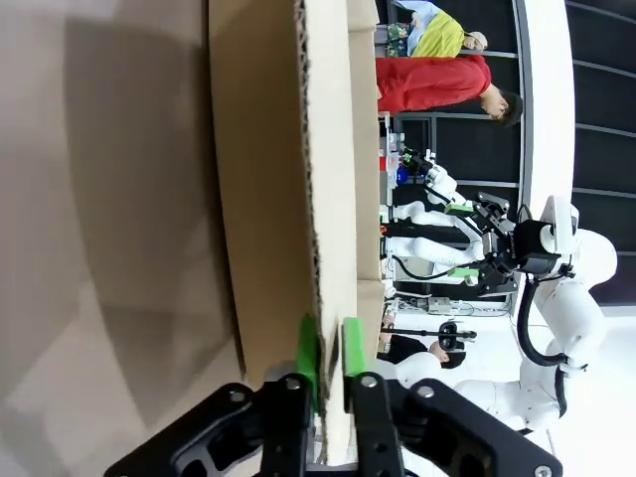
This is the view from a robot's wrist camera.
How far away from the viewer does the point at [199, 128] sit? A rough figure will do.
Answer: 0.2 m.
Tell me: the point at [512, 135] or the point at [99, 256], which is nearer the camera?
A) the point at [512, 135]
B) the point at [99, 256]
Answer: B
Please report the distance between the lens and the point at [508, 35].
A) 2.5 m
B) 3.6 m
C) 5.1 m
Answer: B
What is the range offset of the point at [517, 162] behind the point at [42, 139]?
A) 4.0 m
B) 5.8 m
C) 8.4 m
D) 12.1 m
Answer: A
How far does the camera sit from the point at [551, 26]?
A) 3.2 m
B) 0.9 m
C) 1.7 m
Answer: A
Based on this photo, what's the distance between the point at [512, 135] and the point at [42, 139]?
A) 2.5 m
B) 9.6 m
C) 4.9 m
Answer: C
